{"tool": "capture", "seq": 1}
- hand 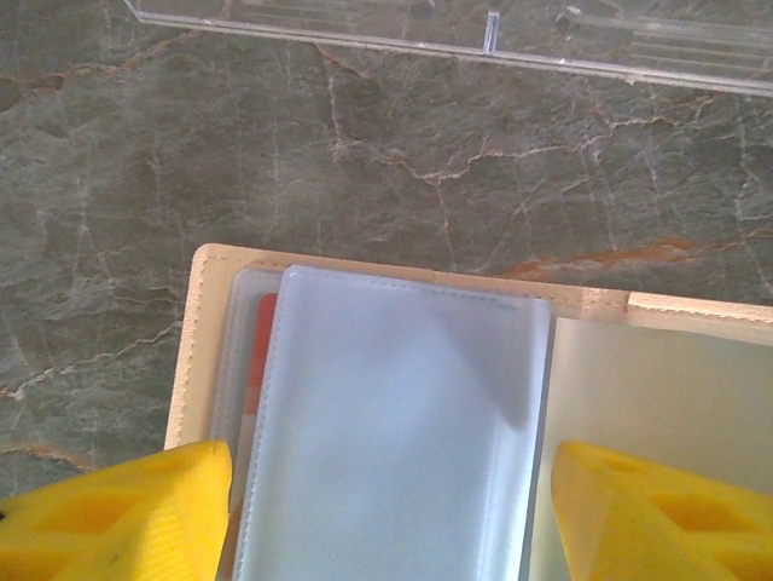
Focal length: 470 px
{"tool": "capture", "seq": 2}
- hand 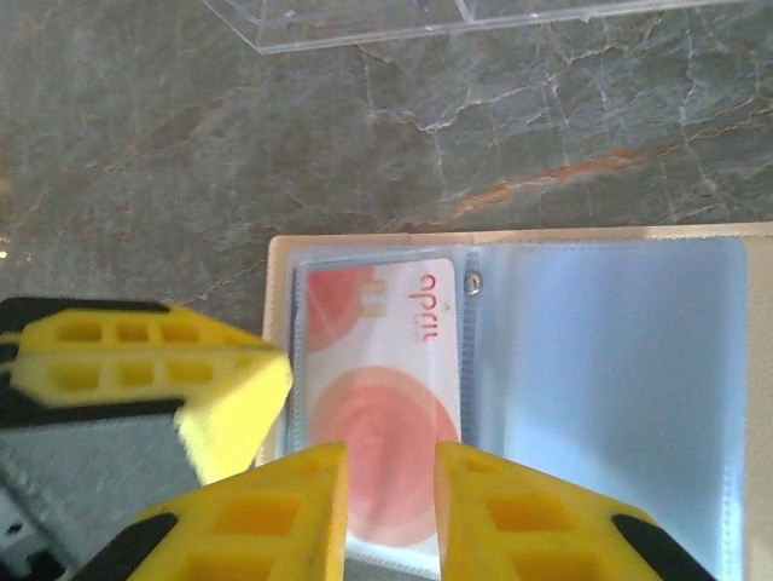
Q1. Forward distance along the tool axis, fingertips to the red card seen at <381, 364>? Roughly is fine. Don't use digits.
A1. five centimetres

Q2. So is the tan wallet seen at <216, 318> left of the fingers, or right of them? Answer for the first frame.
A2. left

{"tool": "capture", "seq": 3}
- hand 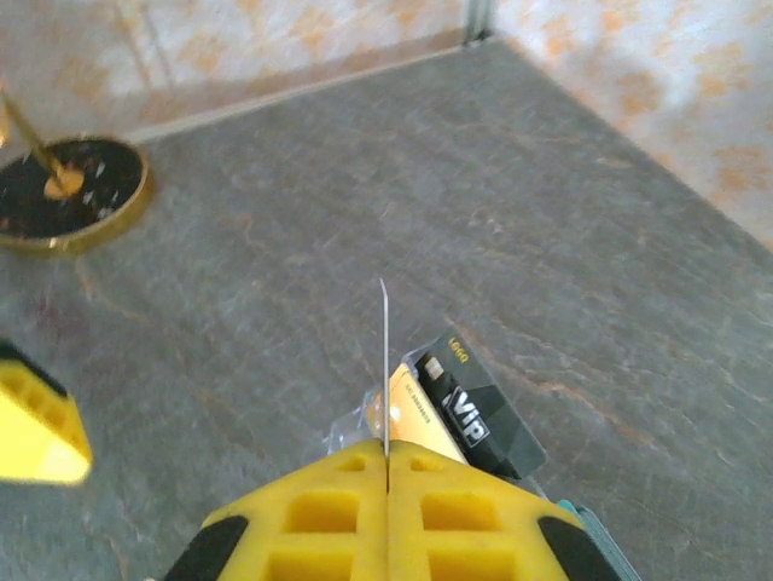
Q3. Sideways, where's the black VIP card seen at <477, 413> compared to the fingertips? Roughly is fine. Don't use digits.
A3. right by five centimetres

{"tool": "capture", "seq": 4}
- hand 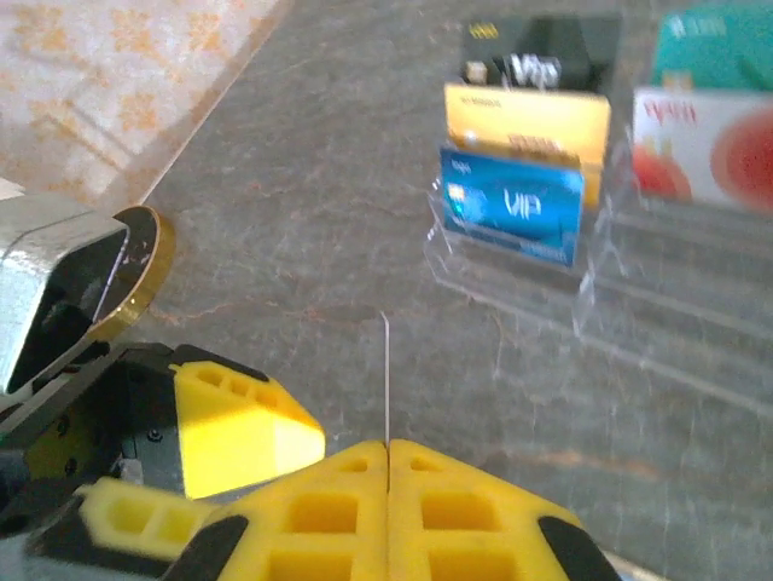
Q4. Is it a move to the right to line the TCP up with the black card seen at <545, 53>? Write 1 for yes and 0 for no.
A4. 1

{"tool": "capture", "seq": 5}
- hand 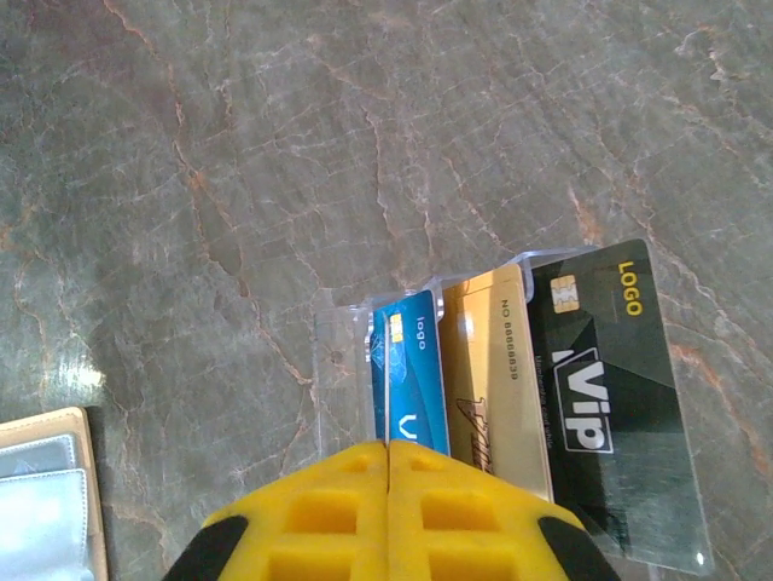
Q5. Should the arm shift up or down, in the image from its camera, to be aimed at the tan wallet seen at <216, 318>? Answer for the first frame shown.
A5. up

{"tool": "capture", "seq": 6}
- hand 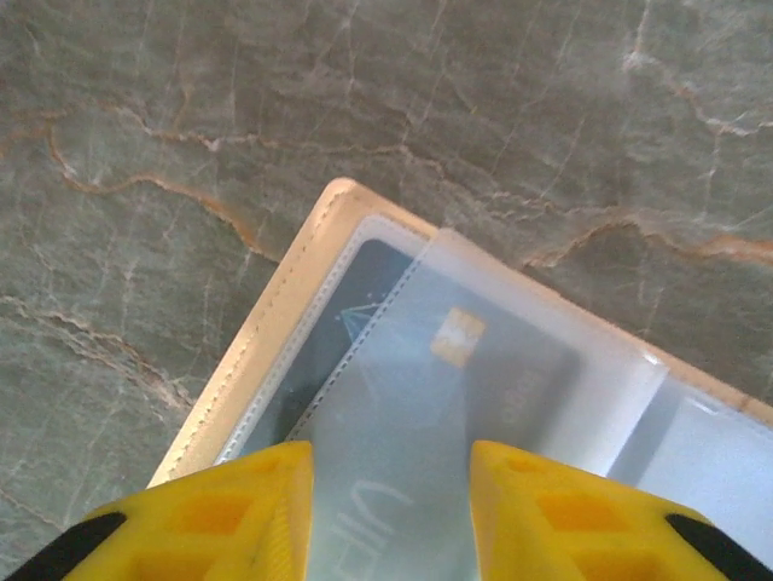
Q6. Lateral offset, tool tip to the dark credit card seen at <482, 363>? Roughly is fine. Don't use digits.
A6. right by two centimetres

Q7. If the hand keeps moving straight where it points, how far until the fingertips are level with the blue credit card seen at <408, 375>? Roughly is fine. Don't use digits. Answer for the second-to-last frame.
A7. seven centimetres

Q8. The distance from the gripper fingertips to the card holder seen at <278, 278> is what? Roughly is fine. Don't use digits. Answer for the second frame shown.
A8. ten centimetres

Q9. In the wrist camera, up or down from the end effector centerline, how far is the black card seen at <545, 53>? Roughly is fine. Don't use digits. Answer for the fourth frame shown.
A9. up by seven centimetres

